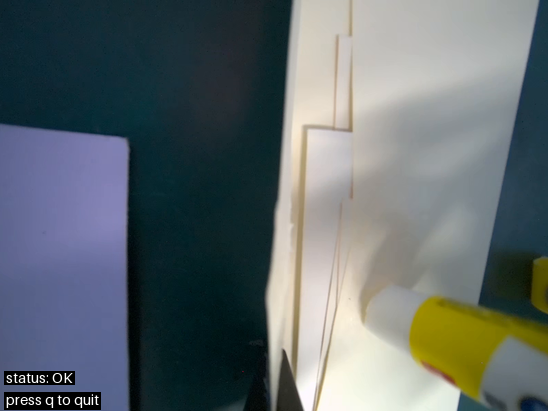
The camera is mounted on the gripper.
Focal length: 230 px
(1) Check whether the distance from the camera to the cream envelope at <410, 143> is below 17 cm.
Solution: yes
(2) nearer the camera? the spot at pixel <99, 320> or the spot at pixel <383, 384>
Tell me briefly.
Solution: It's the spot at pixel <99, 320>.
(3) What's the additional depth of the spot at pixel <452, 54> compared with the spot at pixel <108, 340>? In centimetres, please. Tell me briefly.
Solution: 2.7 cm.
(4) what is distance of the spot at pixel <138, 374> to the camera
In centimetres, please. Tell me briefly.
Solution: The camera is 8.1 cm from the spot at pixel <138, 374>.
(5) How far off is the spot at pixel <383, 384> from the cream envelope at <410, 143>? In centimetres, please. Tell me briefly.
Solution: Around 10.7 cm, point to point.
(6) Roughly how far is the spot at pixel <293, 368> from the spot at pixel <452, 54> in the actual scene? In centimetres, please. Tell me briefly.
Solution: ~14.4 cm
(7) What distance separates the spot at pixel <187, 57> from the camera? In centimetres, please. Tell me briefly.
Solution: It's about 7.8 cm away.
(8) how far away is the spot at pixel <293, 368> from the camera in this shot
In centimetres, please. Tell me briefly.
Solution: It's about 9.3 cm away.
